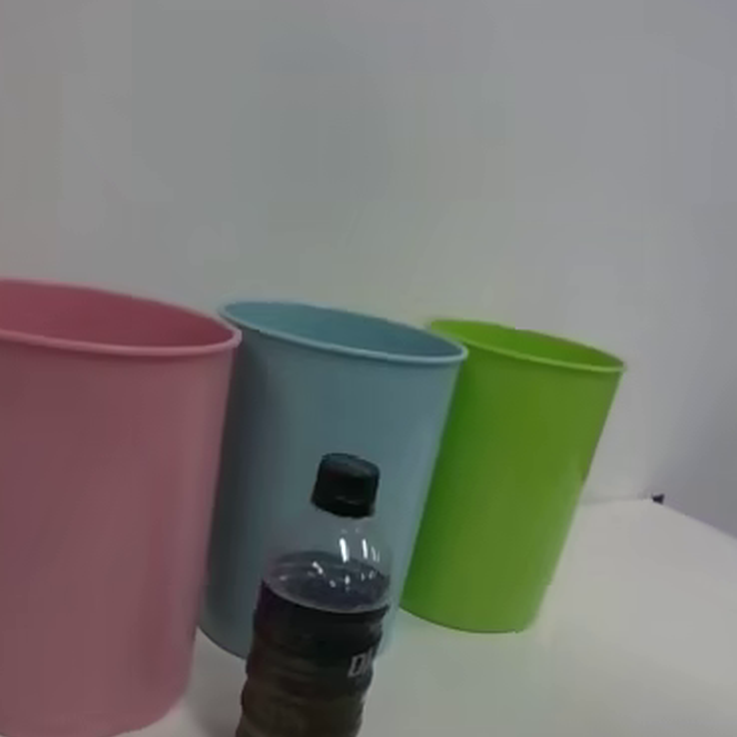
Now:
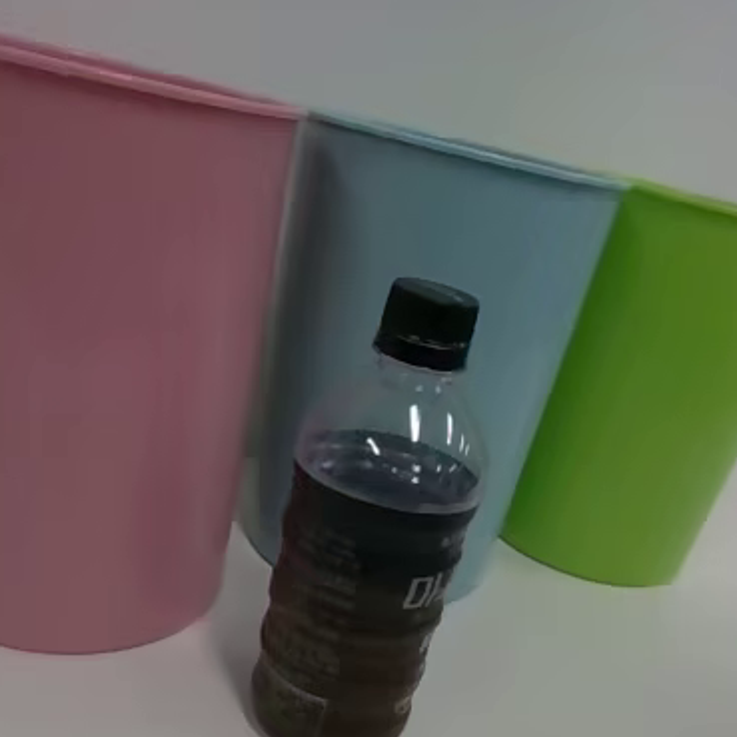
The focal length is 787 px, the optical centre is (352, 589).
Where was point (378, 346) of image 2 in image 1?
[314, 502]
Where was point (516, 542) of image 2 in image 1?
[411, 608]
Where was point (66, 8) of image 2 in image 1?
[32, 242]
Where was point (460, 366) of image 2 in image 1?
[371, 512]
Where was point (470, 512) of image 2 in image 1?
[387, 606]
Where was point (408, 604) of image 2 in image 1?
[351, 673]
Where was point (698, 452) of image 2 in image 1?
[540, 527]
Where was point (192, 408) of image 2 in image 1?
[175, 546]
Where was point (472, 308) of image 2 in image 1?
[375, 475]
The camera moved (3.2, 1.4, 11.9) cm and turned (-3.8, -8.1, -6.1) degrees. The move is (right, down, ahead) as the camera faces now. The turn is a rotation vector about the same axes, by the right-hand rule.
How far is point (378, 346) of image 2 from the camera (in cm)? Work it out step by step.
Match in image 1: (314, 502)
Lens distortion: small
With the camera's turn undone = (314, 502) rotated by (3.8, 8.1, 6.1) degrees = (438, 451)
Shift in y = 451 - 346 = 105 px
Pixels from centre = 451 - 589 = -138 px
Depth = (focal length * move down - pixels from centre * move ahead) / shift = (787 * 1.4 - (-138) * 11.9) / 105 = (1101.8 - (-1642.2)) / 105 = 2744 / 105 = 26.1 cm
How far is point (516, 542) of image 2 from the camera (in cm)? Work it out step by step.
Match in image 1: (411, 608)
Lens distortion: small
With the camera's turn undone = (411, 608) rotated by (3.8, 8.1, 6.1) degrees = (525, 568)
Shift in y = 568 - 542 = 26 px
Pixels from centre = 568 - 589 = -21 px
Depth = (focal length * move down - pixels from centre * move ahead) / shift = (787 * 1.4 - (-21) * 11.9) / 26 = (1101.8 - (-249.9)) / 26 = 1351.7 / 26 = 52.0 cm
